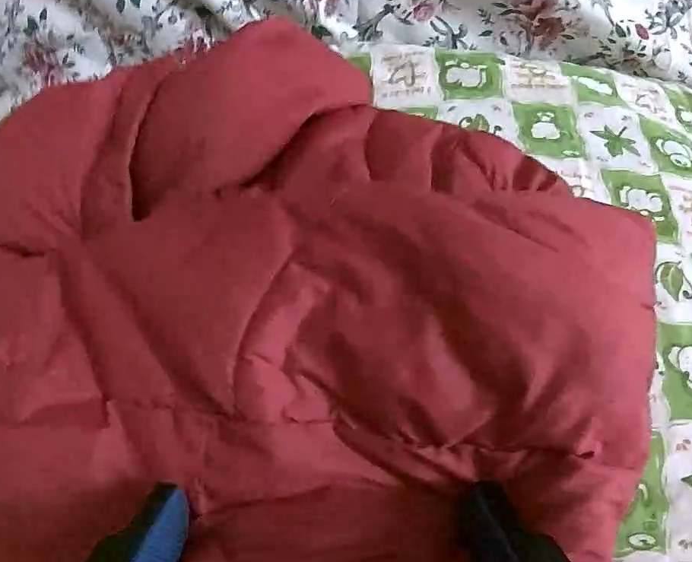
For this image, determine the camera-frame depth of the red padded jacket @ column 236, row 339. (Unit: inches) It's roughly 5 in from the lens.
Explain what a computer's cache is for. A cache keeps recently or frequently used data close at hand so the computer can get it faster.
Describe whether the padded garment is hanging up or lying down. The padded garment is lying down on patterned fabric.
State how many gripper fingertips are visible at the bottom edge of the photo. Two gripper fingertips are visible at the bottom edge.
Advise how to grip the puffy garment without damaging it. Pinch a thick fold of the fabric gently and lift slowly so the stitching isn't strained.
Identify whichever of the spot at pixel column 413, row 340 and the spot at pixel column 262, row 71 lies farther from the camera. The spot at pixel column 262, row 71, it's more distant.
